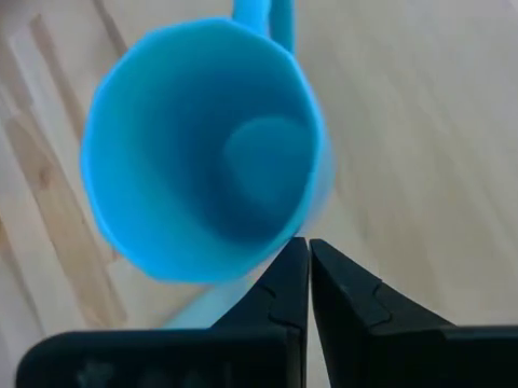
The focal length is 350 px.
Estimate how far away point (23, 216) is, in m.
0.321
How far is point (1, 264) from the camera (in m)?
0.327
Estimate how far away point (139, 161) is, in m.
0.148
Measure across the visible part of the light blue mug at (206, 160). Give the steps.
Physical size ≈ 8.6 cm
Endpoints: (169, 27), (238, 275)
Size in pixels = √((238 - 169)² + (275 - 27)²) = 257 px
